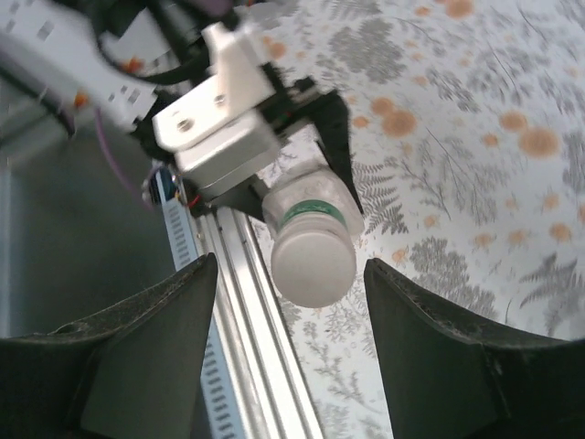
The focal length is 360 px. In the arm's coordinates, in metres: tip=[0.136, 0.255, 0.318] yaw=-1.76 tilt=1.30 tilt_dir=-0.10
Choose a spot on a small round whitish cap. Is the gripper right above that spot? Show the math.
Small round whitish cap: pixel (313, 255)
Going straight down, the gripper lands at: (300, 272)
Gap right in the picture ≈ 0.007 m
Gap up in the picture ≈ 0.006 m
Picture right, in the arm's axes = (cos(yaw), sin(yaw)) = (cos(-1.76), sin(-1.76)) = (-0.188, -0.982)
Picture up, in the arm's axes = (-sin(yaw), cos(yaw)) = (0.982, -0.188)
Move = gap right · picture right + gap up · picture up = 0.007 · (-0.188, -0.982) + 0.006 · (0.982, -0.188) = (0.005, -0.008) m
New position = tip + move = (0.136, 0.255) + (0.005, -0.008) = (0.141, 0.247) m
Distance to move = √(0.005² + (-0.008)²) = 0.009 m
Lined up (within 0.02 m)? 0.009 < 0.02, so yes
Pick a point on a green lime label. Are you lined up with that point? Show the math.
Green lime label: pixel (309, 206)
Going straight down, the gripper lands at: (300, 272)
Gap right in the picture ≈ -0.002 m
Gap up in the picture ≈ 0.043 m
Picture right, in the arm's axes = (cos(yaw), sin(yaw)) = (cos(-1.76), sin(-1.76)) = (-0.188, -0.982)
Picture up, in the arm's axes = (-sin(yaw), cos(yaw)) = (0.982, -0.188)
Move = gap right · picture right + gap up · picture up = -0.002 · (-0.188, -0.982) + 0.043 · (0.982, -0.188) = (0.043, -0.006) m
New position = tip + move = (0.136, 0.255) + (0.043, -0.006) = (0.179, 0.249) m
Distance to move = √(0.043² + (-0.006)²) = 0.043 m
Lined up (within 0.02 m)? 0.043 ≥ 0.02, so no
